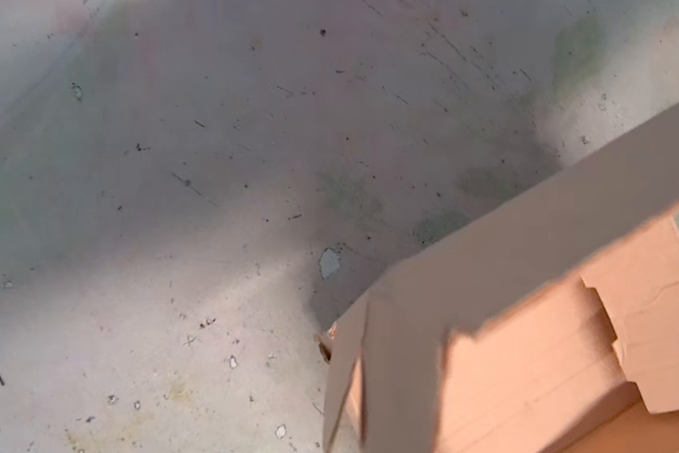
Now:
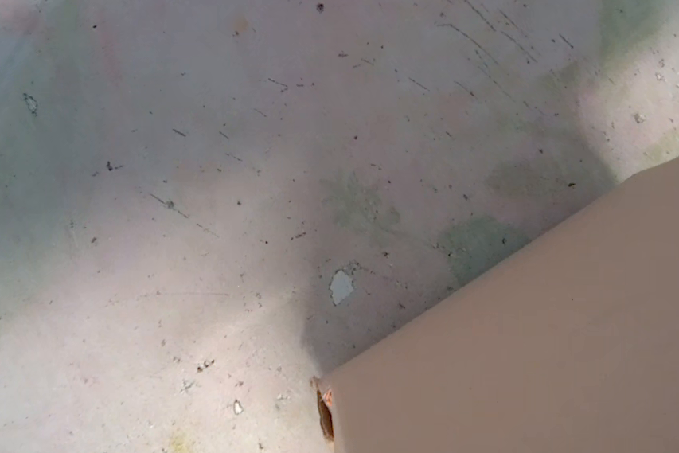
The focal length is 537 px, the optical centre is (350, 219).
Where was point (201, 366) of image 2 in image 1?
[204, 323]
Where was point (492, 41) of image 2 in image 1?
[463, 69]
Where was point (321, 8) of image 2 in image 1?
[323, 33]
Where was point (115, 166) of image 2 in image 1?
[143, 148]
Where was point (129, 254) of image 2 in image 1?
[148, 222]
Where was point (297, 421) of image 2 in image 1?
[284, 378]
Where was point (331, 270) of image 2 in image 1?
[321, 248]
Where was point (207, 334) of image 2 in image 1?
[210, 296]
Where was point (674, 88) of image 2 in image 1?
[614, 118]
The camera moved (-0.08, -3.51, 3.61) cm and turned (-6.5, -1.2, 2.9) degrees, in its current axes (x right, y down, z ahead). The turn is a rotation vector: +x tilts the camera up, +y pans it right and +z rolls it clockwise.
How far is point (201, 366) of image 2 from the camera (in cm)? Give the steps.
Same point in image 1: (204, 323)
Lens distortion: small, but non-square pixels can throw off triangulation
Depth by eye ~ 21.3 cm
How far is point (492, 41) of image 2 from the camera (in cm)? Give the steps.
Same point in image 1: (463, 69)
Lens distortion: small, but non-square pixels can throw off triangulation
Depth by eye ~ 23.0 cm
